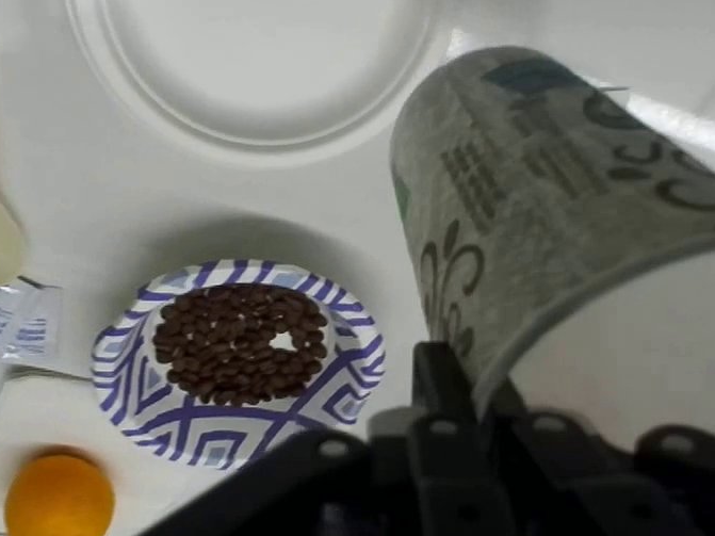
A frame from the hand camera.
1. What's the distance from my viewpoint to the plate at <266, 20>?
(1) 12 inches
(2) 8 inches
(1) 12 inches
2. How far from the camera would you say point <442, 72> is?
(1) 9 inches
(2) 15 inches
(1) 9 inches
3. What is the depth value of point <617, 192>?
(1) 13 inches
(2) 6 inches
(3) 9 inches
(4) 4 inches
(2) 6 inches
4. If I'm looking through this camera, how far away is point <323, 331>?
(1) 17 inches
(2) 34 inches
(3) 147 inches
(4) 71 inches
(1) 17 inches
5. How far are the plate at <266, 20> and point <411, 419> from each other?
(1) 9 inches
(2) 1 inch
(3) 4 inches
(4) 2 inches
(1) 9 inches
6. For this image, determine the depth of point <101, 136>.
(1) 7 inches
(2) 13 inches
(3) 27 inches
(2) 13 inches
